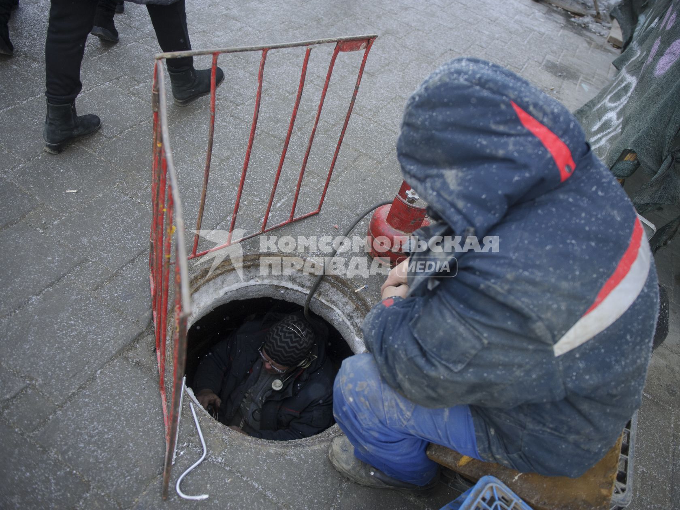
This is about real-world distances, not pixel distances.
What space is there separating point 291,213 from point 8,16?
3055 millimetres

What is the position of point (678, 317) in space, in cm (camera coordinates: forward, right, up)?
(325, 247, -45)

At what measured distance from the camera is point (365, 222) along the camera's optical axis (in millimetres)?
3239

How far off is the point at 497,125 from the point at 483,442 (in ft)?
3.82

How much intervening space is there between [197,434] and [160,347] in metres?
0.44

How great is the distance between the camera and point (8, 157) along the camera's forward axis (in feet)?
9.83

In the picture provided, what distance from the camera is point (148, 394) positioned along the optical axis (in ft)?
7.05

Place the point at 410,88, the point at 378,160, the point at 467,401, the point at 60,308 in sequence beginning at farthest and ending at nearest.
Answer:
the point at 410,88
the point at 378,160
the point at 60,308
the point at 467,401

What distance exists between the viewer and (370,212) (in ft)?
10.7

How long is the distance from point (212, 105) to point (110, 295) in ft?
3.88

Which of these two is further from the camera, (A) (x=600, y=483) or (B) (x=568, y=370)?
(A) (x=600, y=483)

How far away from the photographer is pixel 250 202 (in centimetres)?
314

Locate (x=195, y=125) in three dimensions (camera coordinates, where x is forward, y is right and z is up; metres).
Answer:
(3.62, -1.16, 1.04)

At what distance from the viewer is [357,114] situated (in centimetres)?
416

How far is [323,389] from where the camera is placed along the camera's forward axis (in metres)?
3.34

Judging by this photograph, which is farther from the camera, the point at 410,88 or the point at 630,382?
the point at 410,88

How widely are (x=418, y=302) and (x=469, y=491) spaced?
2.43 feet

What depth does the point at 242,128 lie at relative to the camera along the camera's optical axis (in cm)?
367

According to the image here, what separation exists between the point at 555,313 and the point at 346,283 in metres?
1.68

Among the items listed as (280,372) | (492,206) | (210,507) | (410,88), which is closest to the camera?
(492,206)

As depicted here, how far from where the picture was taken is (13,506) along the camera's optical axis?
69.5 inches

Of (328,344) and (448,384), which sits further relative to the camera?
(328,344)

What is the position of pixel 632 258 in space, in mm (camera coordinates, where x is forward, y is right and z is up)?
(1324, 865, -9)
